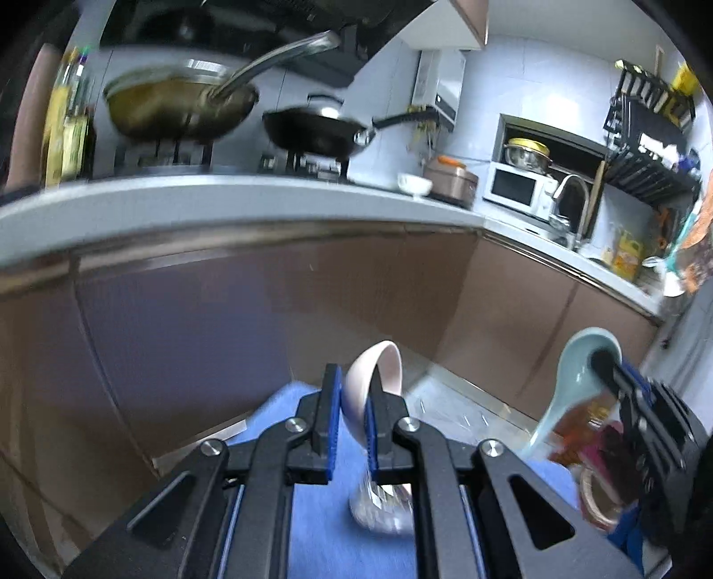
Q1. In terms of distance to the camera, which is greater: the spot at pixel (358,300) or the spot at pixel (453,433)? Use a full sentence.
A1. Of the spot at pixel (358,300) and the spot at pixel (453,433), the more distant from the viewpoint is the spot at pixel (453,433).

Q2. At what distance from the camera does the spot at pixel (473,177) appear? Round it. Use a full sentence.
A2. In camera coordinates, the spot at pixel (473,177) has a depth of 50 inches.

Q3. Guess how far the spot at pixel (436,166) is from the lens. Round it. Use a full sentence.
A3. The camera depth at the spot at pixel (436,166) is 51 inches.

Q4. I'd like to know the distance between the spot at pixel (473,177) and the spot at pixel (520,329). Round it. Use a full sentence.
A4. The Euclidean distance from the spot at pixel (473,177) to the spot at pixel (520,329) measures 33 inches.

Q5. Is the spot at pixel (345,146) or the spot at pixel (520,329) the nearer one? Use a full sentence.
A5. Of the two, the spot at pixel (345,146) and the spot at pixel (520,329), the one nearest the camera is the spot at pixel (345,146).

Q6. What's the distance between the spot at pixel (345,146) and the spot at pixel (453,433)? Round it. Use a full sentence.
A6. The distance of the spot at pixel (345,146) from the spot at pixel (453,433) is about 44 inches.

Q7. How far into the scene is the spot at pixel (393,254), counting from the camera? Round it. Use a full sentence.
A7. Looking through the camera, the spot at pixel (393,254) is about 22 inches away.

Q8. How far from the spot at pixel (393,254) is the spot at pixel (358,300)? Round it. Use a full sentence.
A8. In the real scene, the spot at pixel (358,300) and the spot at pixel (393,254) are separated by 5 inches, point to point.

